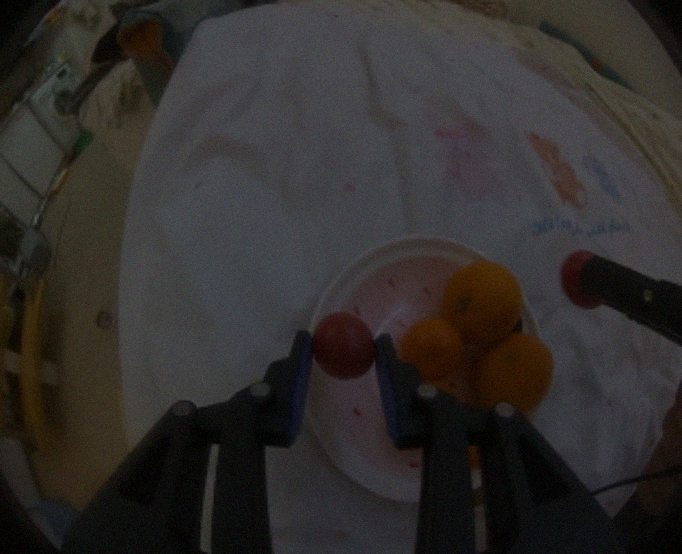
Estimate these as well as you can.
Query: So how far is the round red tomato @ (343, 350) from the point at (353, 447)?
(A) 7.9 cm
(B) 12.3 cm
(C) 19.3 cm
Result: A
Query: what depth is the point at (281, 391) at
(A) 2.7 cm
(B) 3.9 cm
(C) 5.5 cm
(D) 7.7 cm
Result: D
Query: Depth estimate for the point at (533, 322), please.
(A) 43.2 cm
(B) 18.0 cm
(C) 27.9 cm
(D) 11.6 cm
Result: B
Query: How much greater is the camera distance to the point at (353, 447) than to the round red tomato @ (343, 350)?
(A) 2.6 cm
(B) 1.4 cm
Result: A
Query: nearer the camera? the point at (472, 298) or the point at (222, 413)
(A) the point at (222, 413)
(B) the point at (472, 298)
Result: A
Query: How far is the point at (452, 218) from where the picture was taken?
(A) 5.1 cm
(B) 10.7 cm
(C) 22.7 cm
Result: C
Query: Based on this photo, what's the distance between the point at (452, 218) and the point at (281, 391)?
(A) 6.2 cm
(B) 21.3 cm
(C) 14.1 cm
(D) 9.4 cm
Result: B
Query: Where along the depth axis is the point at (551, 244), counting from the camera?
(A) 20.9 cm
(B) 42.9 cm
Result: A
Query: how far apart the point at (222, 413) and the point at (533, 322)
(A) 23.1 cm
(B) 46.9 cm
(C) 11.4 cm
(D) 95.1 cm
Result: A
